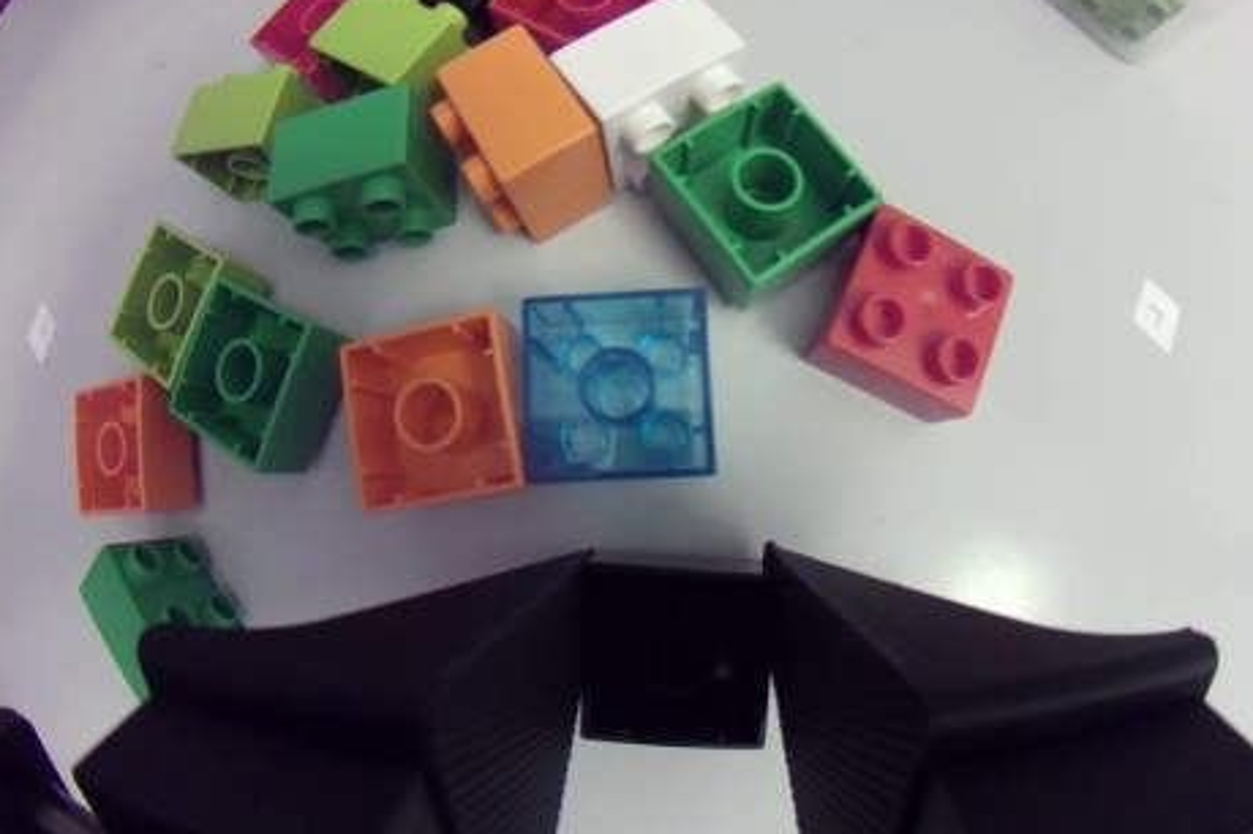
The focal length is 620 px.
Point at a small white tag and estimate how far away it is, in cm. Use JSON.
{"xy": [1156, 309], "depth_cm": 13.0}
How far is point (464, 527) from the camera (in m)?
0.121
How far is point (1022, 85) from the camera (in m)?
0.136
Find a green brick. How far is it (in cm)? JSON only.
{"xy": [260, 380], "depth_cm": 10.2}
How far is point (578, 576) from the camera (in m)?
0.091
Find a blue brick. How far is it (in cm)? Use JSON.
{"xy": [616, 350], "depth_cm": 10.4}
